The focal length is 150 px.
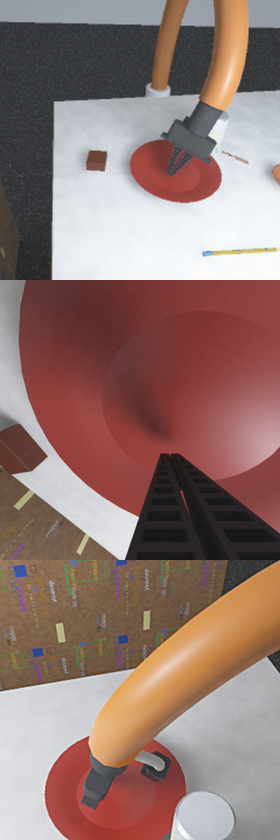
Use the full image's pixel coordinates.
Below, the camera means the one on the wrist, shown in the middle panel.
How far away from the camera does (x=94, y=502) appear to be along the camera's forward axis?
0.21 meters

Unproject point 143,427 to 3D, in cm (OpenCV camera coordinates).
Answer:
(0.2, 0.6, 11.6)

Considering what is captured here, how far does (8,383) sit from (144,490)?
158 mm

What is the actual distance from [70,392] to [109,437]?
0.156ft

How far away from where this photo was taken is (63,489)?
0.703 feet

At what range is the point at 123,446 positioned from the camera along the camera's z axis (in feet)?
0.44

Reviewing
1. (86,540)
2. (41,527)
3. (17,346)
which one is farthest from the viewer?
(86,540)

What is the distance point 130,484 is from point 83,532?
48.5cm

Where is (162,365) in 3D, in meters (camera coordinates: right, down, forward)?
(0.013, -0.032, 0.089)

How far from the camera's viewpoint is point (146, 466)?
138 mm

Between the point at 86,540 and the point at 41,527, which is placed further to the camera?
the point at 86,540

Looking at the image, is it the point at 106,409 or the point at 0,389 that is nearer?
the point at 106,409

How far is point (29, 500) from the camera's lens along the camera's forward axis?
16.74 inches

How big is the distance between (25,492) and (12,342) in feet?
1.51

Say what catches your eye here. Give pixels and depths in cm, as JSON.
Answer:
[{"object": "block", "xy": [18, 450], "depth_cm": 15.6}, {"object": "plate", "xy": [162, 379], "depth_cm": 9.4}]

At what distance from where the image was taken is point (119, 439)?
13.0 centimetres

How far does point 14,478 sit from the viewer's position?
422mm

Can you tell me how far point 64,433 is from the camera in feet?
0.41
